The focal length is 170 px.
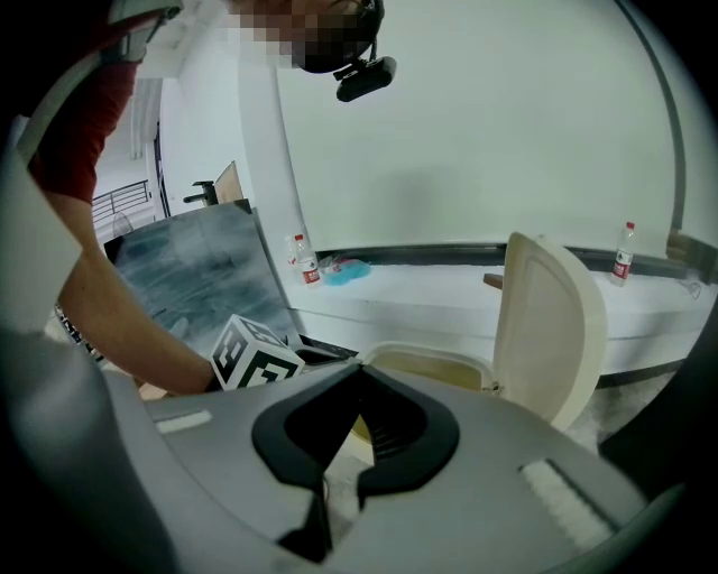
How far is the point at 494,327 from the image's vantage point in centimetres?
38.0

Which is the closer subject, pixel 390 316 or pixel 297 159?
pixel 390 316

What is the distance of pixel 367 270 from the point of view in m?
0.720

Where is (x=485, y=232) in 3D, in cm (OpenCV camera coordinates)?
(40.2, -15.8, 46.5)

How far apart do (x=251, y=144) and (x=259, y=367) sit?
0.782 m

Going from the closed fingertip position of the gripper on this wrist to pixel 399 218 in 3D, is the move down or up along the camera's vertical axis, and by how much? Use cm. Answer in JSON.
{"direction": "up", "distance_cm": 27.8}

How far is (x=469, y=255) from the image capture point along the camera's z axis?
0.589 metres

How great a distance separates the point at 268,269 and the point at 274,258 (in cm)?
5.3

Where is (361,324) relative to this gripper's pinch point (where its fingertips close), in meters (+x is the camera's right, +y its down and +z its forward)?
(0.010, 0.105, 0.501)

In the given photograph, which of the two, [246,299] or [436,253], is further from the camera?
[436,253]

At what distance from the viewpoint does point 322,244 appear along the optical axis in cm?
77.4

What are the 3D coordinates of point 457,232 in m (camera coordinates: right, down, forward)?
(0.319, -0.162, 0.507)

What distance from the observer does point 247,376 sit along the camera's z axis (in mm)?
137

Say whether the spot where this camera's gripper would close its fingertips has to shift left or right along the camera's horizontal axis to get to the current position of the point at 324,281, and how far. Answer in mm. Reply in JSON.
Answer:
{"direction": "left", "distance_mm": 147}

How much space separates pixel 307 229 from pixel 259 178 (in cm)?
30.6

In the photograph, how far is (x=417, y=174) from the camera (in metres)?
0.477

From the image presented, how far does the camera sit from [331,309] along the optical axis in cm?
63.6

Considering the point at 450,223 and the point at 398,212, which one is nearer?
the point at 450,223

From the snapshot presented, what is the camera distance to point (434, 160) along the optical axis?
1.428 ft

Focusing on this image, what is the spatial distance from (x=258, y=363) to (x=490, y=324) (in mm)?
509

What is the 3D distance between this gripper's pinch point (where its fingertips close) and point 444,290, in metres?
0.458

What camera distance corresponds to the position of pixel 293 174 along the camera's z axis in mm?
674

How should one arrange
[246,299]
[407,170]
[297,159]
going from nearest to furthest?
[407,170] → [246,299] → [297,159]

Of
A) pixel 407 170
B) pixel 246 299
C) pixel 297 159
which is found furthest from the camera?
pixel 297 159

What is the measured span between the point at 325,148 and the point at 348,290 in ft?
1.845

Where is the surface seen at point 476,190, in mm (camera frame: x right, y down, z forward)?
(352, -280, 422)

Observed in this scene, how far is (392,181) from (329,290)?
0.460 m
